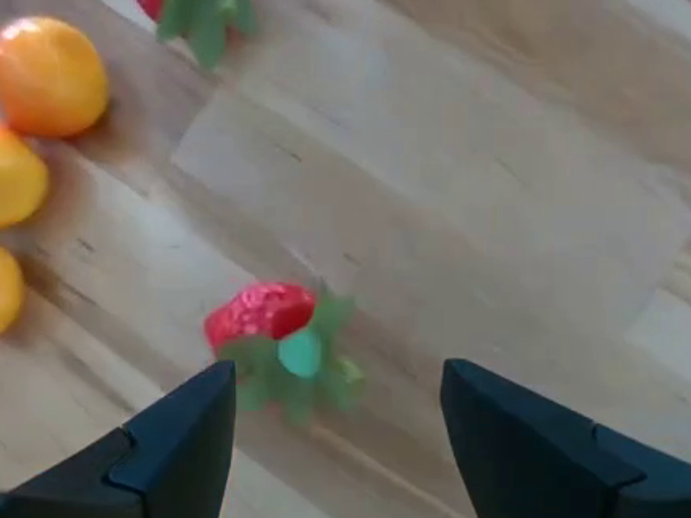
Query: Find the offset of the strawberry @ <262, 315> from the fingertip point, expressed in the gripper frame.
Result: left 0.021 m, then up 0.000 m, then forward 0.032 m
